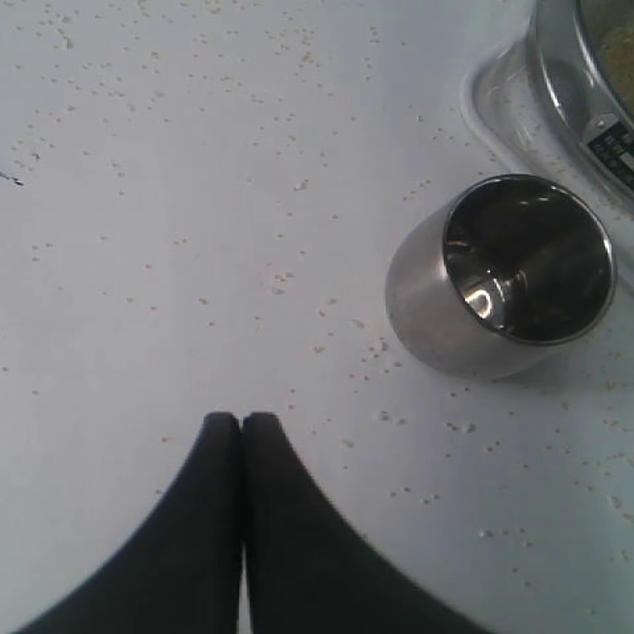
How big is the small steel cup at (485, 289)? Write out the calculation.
Real size ≈ 8.9 cm
Edge pixels: (406, 345), (593, 215)
Size in pixels = √((593 − 406)² + (345 − 215)²) = 228 px
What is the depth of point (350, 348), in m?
0.301
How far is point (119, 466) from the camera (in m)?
0.276
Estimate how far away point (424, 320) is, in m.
0.260
